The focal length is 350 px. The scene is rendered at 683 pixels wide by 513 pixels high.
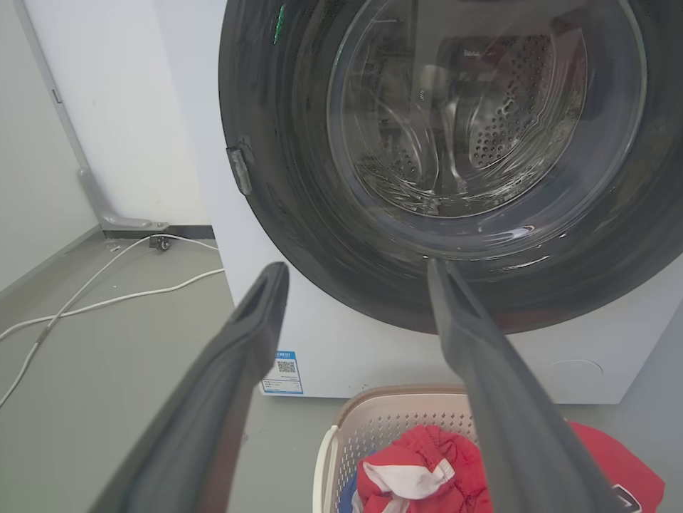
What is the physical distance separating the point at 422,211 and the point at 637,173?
0.230m

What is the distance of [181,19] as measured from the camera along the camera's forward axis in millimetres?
315

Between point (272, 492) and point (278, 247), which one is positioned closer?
point (278, 247)

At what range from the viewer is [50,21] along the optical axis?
0.893 meters

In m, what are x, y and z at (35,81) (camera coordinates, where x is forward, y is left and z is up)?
(0.944, 0.812, 0.465)

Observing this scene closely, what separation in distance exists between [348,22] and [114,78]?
93.0 centimetres

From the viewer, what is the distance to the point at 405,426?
492 mm

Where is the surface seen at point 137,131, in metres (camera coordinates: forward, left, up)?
(1.029, 0.583, 0.358)

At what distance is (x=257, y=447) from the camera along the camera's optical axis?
58.1 centimetres

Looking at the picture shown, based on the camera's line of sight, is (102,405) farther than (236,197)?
Yes

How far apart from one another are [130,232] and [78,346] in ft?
1.558

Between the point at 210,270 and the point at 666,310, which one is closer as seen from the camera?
the point at 666,310

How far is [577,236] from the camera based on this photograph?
356mm

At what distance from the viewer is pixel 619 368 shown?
49.2cm

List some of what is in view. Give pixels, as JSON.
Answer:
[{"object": "washing machine door", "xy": [502, 142]}]

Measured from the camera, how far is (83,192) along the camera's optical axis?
3.661 feet

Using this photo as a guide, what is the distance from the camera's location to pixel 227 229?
43.8 cm

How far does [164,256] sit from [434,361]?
0.934m
